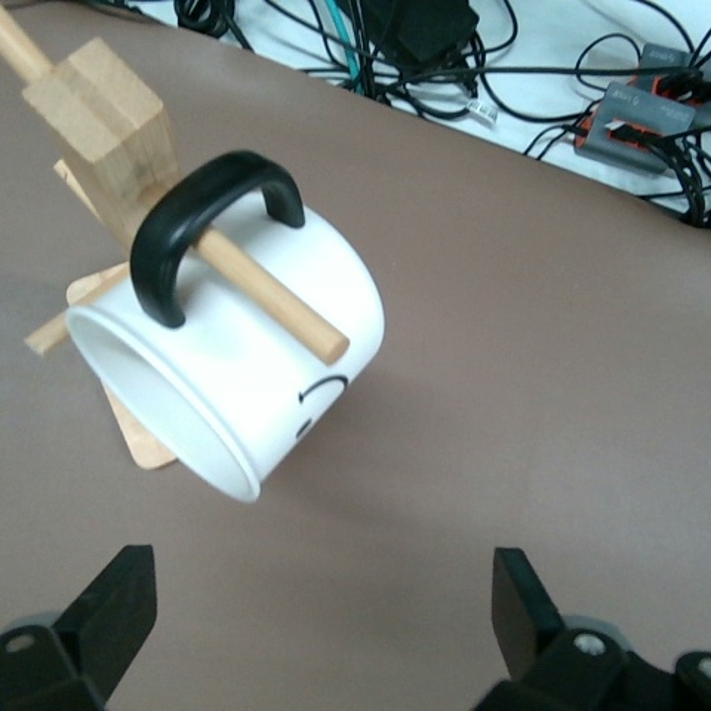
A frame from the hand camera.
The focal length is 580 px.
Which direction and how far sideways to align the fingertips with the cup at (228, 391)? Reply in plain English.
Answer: The sideways correction needed to align the end effector with the cup at (228, 391) is 0.03m left.
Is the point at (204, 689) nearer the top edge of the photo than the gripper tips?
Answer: No.
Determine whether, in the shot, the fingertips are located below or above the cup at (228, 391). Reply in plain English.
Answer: The fingertips appear below the cup at (228, 391) in the shot.
